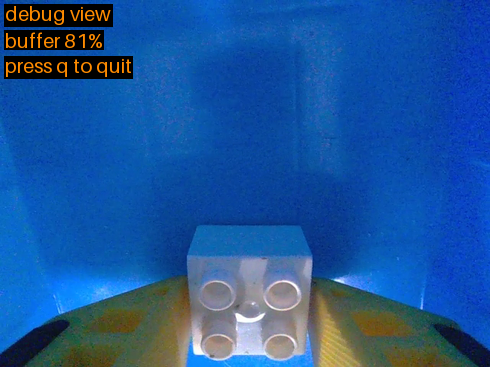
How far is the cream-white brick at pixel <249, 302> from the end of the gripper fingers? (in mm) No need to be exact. 12
